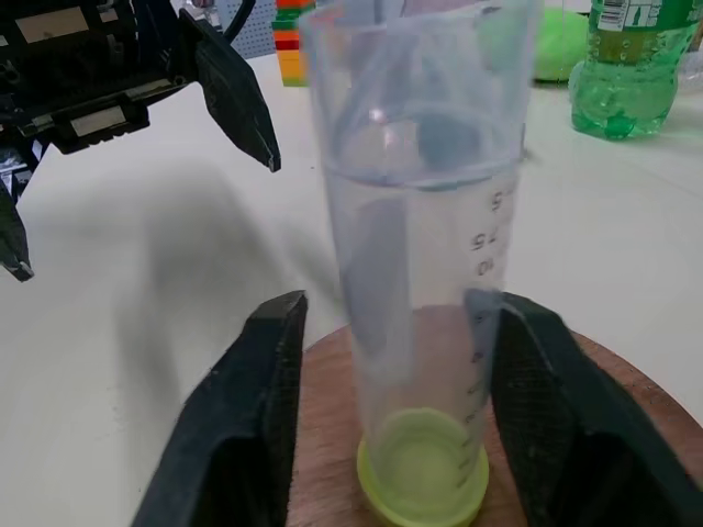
Now find how far the point at [132, 435] is from the point at [586, 152]. Give it in inches. Round it. Number only.
13

Work out how far the point at [132, 435] is from the camera's viewpoint. Give it in inches. Round it. Number only.
6

Which is closer to the camera if you compare the point at [586, 152] and the point at [487, 238]?
point at [487, 238]

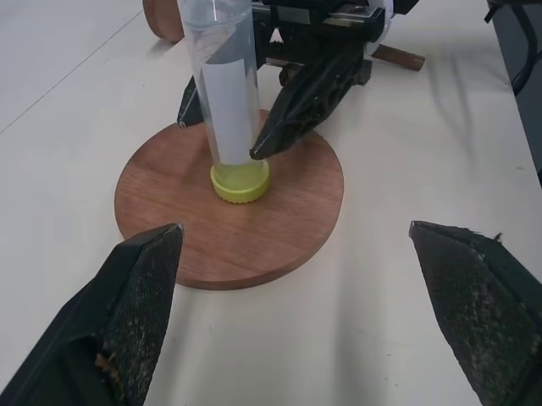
Now find how far the point at [229, 96] is from the point at [149, 291]. Give it in inches. Round it. Number only.
4

Work out how far the point at [195, 337] is from the camera's viewpoint. Give it in inches. Round it. Number only.
6

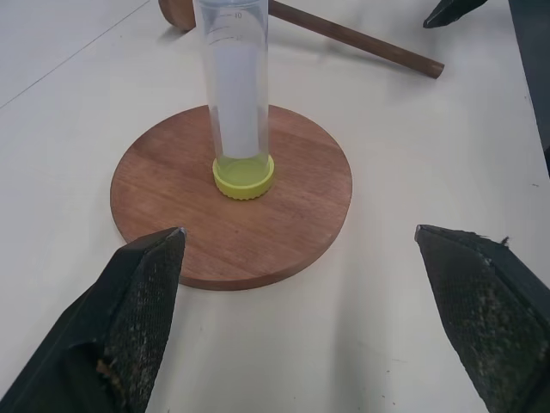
Now find how far the point at [191, 225] is from the point at [538, 169]. Give it in inches. Round it. Number only.
9

Work out how far the point at [191, 225] is from the camera's viewpoint. Give it in inches. Round it. Number only.
7

